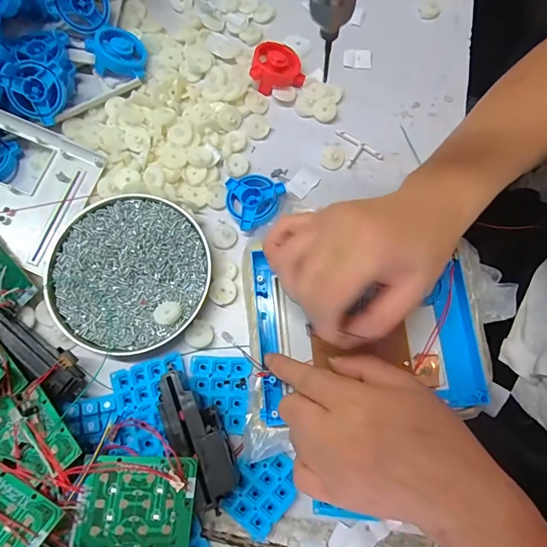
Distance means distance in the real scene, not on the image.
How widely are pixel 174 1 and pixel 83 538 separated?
49.6cm

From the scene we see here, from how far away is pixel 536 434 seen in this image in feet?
1.128

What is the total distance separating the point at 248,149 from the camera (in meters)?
0.388

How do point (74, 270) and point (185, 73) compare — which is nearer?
point (74, 270)

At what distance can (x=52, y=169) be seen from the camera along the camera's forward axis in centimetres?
35.9

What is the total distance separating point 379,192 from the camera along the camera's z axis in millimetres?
379

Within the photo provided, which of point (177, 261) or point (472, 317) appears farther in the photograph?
point (177, 261)

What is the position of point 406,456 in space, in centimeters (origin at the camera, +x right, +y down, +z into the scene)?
(7.5, 10.3, 22.2)

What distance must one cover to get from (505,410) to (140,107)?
1.483 feet

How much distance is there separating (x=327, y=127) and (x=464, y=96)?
5.73 inches

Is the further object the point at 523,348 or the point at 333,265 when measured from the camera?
the point at 523,348

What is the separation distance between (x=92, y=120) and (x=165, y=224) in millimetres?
144

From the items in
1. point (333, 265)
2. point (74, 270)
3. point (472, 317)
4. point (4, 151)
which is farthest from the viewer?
point (4, 151)

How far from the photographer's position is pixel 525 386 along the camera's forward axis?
1.162 ft

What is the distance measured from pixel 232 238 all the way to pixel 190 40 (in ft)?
0.729

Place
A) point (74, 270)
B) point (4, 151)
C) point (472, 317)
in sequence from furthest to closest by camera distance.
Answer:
point (4, 151)
point (74, 270)
point (472, 317)

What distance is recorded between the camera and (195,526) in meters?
0.292

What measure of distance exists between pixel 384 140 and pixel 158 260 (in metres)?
0.246

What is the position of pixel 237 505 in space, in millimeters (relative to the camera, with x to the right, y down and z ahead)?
(-28, 177, 301)

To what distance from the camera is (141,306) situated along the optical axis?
1.110 ft

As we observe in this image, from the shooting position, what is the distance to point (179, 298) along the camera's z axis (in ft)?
1.122

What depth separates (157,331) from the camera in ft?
1.077

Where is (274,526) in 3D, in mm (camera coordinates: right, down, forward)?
(1, 195, 304)
